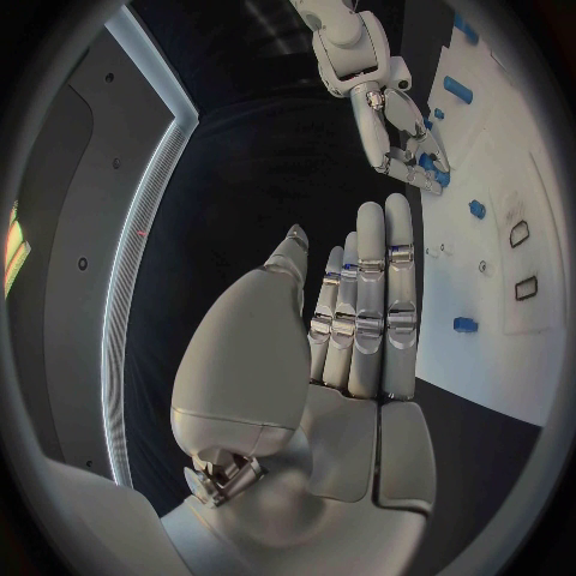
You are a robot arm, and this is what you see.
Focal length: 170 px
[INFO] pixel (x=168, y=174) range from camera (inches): 36
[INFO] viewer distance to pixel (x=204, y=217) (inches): 29
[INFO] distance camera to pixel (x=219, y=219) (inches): 29
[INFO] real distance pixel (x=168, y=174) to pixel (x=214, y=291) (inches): 37
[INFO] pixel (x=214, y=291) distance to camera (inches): 26
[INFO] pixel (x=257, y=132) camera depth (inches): 31
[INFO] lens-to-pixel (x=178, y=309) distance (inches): 27
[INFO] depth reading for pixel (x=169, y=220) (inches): 32
